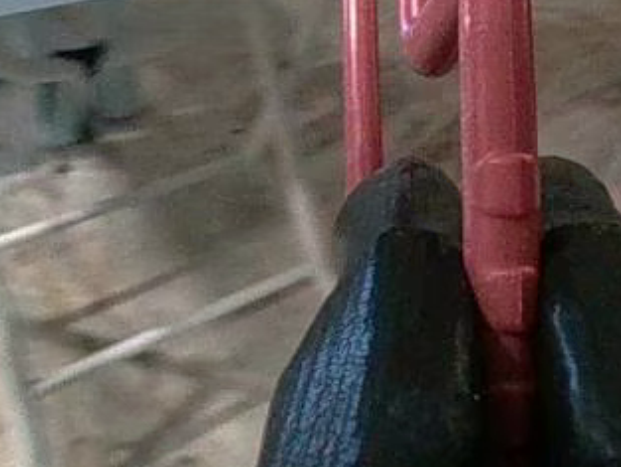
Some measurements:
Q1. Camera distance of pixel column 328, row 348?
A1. ~6.4 cm

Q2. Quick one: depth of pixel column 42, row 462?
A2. ~82.1 cm

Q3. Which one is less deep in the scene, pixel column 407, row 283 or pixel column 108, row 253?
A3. pixel column 407, row 283

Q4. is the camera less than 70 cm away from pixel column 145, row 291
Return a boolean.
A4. false

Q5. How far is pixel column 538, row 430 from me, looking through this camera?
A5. ~6.5 cm

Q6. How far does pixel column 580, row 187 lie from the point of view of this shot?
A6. ~7.7 cm

